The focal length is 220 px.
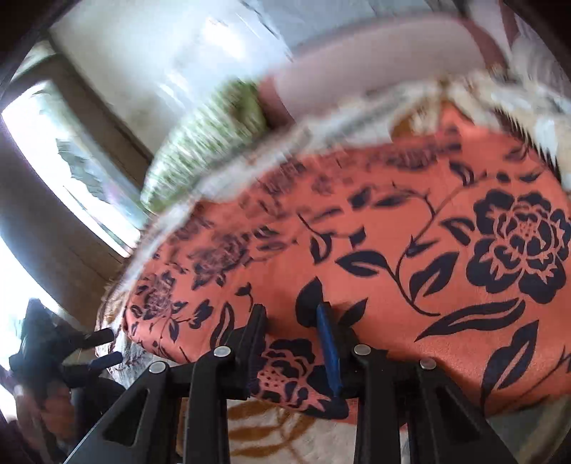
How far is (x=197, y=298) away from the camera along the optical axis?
0.176m

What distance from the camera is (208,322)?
150 mm

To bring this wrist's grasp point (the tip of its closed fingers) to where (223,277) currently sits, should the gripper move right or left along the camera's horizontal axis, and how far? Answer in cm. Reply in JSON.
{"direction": "left", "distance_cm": 5.6}

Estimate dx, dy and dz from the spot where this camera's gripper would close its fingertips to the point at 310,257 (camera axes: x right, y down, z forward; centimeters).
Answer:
(1.3, -3.2, 1.1)

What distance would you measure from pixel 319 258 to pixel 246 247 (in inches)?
3.21

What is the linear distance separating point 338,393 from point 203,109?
74.9 centimetres

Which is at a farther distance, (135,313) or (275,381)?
(135,313)

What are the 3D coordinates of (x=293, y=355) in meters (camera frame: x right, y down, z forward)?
(0.002, 0.055, 0.106)

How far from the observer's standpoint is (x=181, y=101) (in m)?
0.837

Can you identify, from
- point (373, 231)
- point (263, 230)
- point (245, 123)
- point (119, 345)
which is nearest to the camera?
point (373, 231)

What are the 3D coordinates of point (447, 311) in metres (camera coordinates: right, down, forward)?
(0.072, 0.027, 0.078)

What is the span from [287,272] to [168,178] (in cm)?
64.7

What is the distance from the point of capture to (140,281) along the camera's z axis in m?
0.268

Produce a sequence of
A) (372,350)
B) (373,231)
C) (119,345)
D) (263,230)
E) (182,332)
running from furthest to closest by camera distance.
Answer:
(119,345) > (263,230) > (182,332) > (373,231) > (372,350)

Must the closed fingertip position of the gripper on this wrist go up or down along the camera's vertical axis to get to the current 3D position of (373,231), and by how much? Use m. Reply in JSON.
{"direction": "up", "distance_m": 0.049}

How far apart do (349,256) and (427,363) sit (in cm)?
7.5

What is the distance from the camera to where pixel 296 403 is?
8.9cm

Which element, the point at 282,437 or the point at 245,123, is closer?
the point at 282,437

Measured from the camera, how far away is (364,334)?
9.4cm

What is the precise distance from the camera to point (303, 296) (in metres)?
0.124

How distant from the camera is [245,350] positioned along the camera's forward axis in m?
0.081

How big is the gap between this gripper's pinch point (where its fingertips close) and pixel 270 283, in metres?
0.024

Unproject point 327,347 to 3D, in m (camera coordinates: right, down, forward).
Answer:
(0.015, 0.039, 0.083)

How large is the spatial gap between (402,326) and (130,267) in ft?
2.261

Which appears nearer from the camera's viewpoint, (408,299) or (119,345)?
(408,299)

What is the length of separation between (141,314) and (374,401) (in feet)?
0.860

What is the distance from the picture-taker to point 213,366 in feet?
0.224
